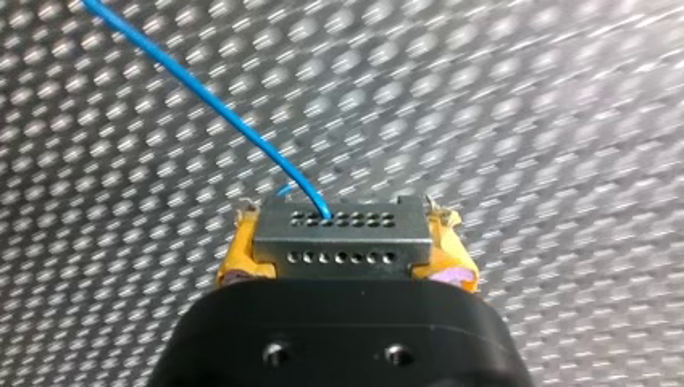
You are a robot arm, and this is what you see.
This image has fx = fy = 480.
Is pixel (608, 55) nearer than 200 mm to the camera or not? No.
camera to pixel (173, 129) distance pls 286 mm.
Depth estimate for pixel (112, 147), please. 297 mm.
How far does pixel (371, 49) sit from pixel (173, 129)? 125 mm.
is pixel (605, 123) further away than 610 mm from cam No.
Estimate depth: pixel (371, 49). 255 mm.
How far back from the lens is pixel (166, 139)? 290 mm.
